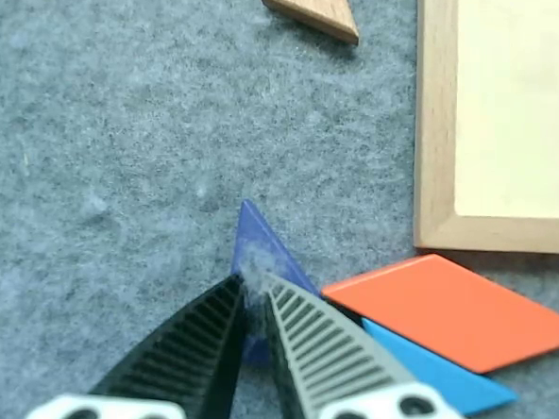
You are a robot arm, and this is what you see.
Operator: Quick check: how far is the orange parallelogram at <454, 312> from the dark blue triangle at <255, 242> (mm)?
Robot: approximately 59 mm
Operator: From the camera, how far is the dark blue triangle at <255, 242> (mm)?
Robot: approximately 125 mm
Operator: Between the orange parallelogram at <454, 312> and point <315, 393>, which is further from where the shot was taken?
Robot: the orange parallelogram at <454, 312>
